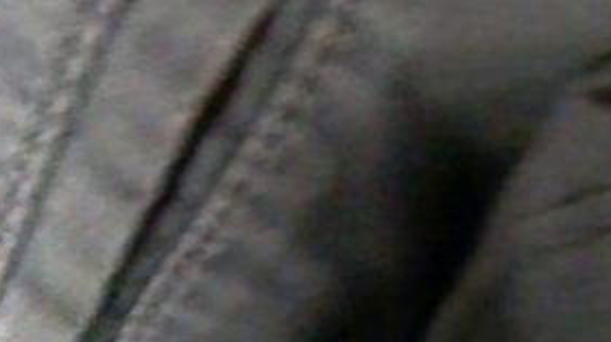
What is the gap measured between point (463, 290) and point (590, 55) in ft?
0.101

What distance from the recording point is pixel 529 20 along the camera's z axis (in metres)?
0.084

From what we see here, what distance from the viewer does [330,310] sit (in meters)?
0.091

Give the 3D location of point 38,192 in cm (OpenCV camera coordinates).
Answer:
(-3.6, 0.3, 9.5)

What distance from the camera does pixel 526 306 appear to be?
0.075m

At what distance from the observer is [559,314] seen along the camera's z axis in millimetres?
73

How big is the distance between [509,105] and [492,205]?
0.040 feet

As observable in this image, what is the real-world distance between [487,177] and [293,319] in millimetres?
30

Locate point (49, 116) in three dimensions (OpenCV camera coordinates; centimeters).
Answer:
(-3.4, -0.7, 9.3)

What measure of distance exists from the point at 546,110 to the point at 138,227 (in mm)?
53

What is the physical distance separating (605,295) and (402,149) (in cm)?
2.9

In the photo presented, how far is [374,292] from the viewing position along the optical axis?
91 mm

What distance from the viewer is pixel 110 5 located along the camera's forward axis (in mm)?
90

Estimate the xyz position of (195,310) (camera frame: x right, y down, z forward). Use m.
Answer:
(-0.015, 0.018, 0.092)

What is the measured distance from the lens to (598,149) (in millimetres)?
79

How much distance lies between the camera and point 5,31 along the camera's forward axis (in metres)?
0.093

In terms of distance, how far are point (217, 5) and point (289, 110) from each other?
1.6 cm

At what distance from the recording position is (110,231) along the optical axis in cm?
9.4
